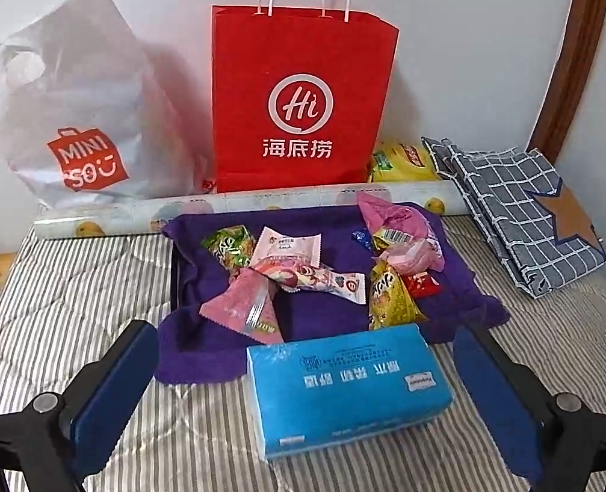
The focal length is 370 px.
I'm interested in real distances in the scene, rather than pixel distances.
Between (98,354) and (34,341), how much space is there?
3.35 inches

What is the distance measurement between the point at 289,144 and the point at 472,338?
1.402 feet

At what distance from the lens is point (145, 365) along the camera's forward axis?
3.89 inches

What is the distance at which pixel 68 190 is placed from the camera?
412 mm

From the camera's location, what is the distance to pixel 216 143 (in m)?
0.470

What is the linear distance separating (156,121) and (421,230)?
34.7 cm

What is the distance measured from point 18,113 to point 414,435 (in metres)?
0.533

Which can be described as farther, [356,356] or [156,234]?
[156,234]

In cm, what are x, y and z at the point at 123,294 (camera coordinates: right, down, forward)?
(-20.4, 5.8, 38.6)

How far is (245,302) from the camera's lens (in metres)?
0.335

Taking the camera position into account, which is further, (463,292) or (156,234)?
(156,234)

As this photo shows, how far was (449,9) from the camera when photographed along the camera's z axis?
478 millimetres

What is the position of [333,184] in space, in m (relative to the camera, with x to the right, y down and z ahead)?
(0.045, -0.090, 0.538)

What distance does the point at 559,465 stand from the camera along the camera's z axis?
49 millimetres

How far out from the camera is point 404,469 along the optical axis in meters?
0.267

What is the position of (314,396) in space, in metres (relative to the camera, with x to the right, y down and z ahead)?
(0.008, 0.112, 0.260)

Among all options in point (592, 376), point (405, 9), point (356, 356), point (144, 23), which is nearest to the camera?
point (356, 356)

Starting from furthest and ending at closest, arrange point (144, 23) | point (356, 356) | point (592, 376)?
1. point (144, 23)
2. point (592, 376)
3. point (356, 356)

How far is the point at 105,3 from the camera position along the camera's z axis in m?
0.301

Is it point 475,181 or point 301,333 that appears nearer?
point 301,333

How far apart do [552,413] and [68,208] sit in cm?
52.0

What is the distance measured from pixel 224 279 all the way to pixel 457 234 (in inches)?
13.68

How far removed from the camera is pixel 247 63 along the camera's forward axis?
0.401m
